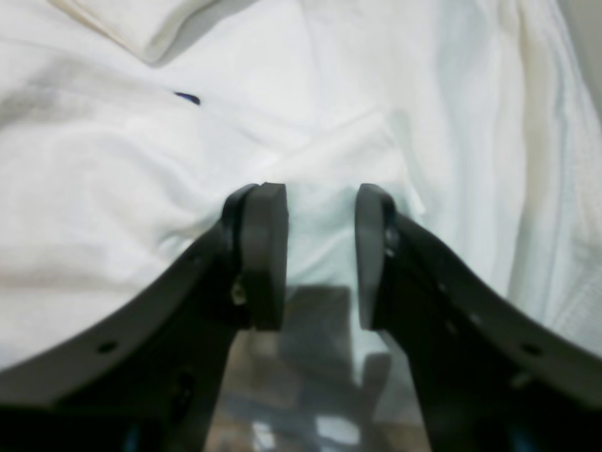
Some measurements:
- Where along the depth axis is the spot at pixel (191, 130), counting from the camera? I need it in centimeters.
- Around 12.3 cm.
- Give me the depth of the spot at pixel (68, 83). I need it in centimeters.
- Around 12.3 cm.
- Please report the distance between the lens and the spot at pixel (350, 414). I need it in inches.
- Around 4.8 in.
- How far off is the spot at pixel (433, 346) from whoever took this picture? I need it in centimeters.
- Around 7.2 cm.
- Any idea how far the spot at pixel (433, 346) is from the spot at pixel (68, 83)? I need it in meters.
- Around 0.138 m.
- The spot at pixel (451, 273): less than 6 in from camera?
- Yes.
